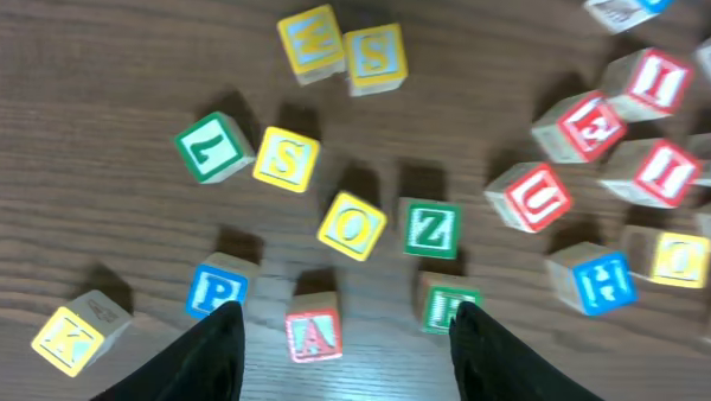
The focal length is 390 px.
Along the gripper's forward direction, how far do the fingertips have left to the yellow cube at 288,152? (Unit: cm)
12.6

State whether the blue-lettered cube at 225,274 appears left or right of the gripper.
left

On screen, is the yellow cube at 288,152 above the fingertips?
yes

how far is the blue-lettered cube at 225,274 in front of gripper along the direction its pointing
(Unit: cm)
9.8

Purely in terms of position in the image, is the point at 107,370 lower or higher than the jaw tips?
lower

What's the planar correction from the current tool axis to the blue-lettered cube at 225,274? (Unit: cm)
left: 6.5 and down: 6.4

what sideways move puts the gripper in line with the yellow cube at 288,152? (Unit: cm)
left: 3.0

